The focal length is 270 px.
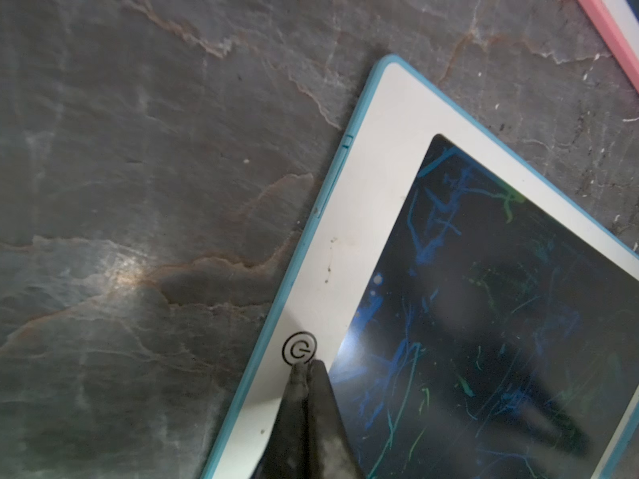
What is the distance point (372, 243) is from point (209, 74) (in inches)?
2.82

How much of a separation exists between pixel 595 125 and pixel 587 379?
0.449ft

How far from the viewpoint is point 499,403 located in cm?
14.5

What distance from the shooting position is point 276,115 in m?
0.08

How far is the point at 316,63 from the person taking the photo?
0.08 meters

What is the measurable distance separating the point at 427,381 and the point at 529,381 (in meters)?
0.07

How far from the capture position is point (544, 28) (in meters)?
0.11

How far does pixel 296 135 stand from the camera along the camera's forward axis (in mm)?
85

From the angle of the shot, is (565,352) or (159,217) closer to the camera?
(159,217)

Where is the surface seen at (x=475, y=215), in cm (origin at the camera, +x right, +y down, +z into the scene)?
(6.4, -0.9, 11.3)

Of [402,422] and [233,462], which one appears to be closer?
[233,462]

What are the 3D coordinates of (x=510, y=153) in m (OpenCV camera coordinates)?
(0.078, -0.033, 0.112)

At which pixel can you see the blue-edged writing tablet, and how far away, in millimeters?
[378, 174], 93 millimeters

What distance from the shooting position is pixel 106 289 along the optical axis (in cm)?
7.6

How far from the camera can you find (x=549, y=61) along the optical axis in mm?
115

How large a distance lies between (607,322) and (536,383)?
0.06m

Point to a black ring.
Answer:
[298,348]

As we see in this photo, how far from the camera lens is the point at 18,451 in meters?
0.08

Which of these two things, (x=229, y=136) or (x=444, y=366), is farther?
(x=444, y=366)
